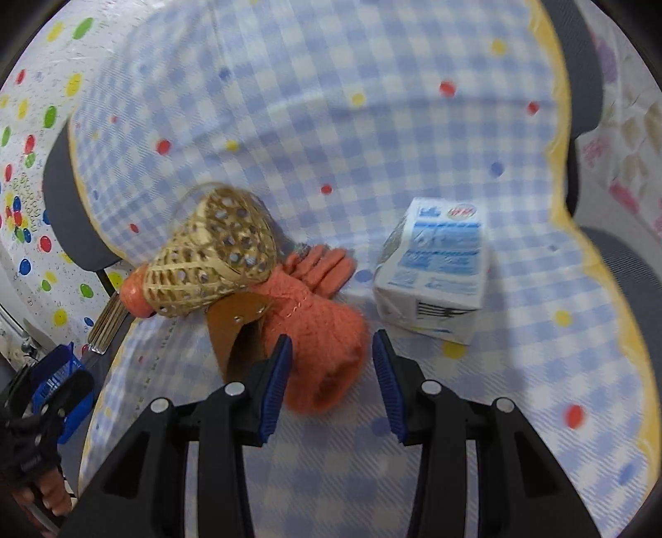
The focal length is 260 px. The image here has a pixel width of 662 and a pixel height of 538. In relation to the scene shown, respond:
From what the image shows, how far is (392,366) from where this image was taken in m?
0.090

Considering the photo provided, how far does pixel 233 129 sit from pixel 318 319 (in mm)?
169

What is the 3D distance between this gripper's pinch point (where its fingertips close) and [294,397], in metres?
0.035

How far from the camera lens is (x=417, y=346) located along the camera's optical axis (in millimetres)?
154

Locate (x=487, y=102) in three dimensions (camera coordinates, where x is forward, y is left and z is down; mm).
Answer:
(138, -125, -142)

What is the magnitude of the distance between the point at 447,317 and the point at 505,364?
0.169ft

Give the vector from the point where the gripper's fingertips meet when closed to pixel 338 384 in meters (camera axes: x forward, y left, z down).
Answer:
(0.003, -0.003, 0.021)

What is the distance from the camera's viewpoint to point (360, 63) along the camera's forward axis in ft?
0.453

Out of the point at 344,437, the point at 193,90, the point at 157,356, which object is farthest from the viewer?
the point at 157,356

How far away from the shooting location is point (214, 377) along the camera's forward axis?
0.590ft

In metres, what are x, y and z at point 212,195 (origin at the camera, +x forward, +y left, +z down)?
(0.171, 0.090, -0.064)

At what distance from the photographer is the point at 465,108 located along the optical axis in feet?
0.483

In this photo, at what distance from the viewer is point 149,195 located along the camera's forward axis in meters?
0.212

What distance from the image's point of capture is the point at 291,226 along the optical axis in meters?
0.248

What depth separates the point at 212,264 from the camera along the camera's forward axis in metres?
0.160

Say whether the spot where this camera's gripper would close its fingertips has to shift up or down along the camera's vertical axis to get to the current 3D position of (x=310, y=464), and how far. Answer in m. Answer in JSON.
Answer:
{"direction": "down", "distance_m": 0.068}

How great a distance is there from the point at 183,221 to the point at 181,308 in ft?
0.308

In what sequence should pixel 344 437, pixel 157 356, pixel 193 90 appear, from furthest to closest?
1. pixel 157 356
2. pixel 193 90
3. pixel 344 437

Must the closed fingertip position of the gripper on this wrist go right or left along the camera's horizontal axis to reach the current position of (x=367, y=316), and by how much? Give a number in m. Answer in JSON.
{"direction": "right", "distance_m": 0.026}

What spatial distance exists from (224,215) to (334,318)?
0.365 feet

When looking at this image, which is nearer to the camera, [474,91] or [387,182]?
[474,91]

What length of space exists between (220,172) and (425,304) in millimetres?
201

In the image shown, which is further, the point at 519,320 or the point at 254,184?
the point at 254,184

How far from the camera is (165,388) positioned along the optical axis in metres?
0.181

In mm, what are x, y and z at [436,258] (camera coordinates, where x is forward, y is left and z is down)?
(156, -69, -14)
